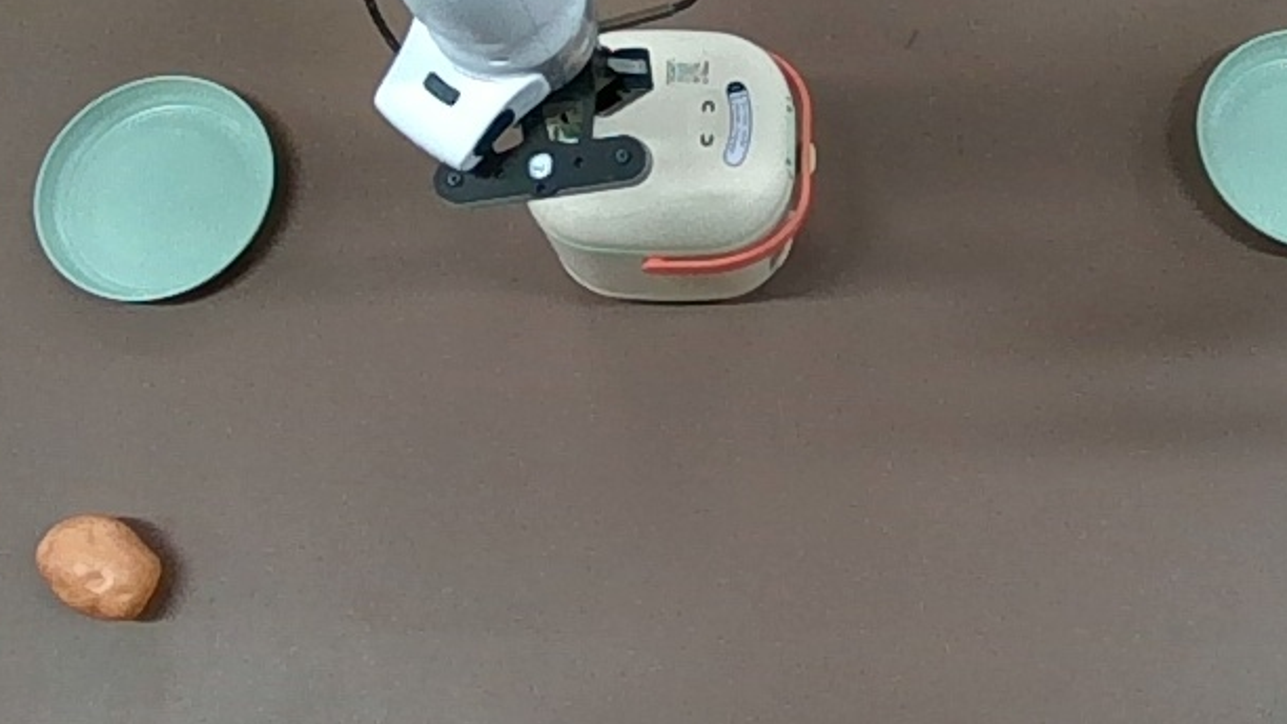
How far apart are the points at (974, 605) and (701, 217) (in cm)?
36.2
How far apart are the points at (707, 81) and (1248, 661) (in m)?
0.58
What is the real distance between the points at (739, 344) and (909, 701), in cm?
29.6
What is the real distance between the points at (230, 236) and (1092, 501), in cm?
71.9
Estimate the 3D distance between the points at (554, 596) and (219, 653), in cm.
25.0
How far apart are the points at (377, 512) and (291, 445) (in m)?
0.09
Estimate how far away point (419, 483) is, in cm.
107.5
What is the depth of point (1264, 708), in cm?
100.0
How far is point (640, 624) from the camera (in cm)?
103.3
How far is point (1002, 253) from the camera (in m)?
1.13
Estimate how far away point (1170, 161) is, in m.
1.16
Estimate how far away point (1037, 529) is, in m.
1.05
